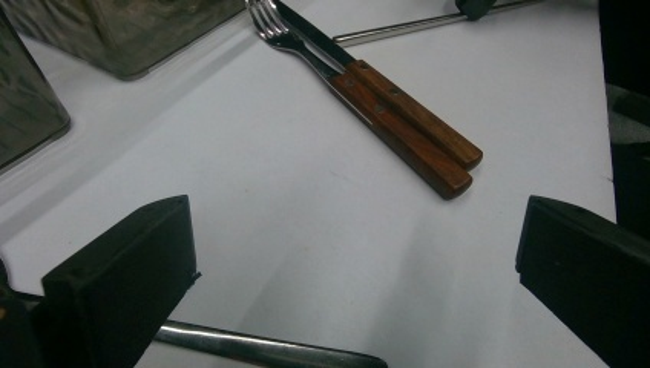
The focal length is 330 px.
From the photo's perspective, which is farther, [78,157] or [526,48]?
[526,48]

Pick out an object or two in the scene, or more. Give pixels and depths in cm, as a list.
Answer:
- spoon handle [261, 347]: 11.4 cm

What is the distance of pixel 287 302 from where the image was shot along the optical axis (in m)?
0.12

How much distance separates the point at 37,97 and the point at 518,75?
28.3cm

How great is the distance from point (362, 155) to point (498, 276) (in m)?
0.08

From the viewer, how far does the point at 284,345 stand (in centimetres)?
11.5

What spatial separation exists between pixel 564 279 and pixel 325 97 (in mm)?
159

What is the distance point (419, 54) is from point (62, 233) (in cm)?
23.5

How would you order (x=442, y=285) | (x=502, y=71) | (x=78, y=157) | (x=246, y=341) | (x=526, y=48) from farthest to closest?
(x=526, y=48)
(x=502, y=71)
(x=78, y=157)
(x=442, y=285)
(x=246, y=341)

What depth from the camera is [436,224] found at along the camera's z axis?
15.2 centimetres

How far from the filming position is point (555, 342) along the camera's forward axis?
0.410ft

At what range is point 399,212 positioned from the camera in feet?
0.51

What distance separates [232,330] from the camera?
0.12m

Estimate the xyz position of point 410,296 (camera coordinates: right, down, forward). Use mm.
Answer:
(33, 44, 130)

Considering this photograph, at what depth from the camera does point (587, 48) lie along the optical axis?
0.27 meters

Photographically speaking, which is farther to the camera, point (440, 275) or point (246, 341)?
point (440, 275)

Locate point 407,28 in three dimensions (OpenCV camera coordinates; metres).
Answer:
(0.064, -0.123, 0.261)

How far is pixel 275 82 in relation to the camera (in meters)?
0.20
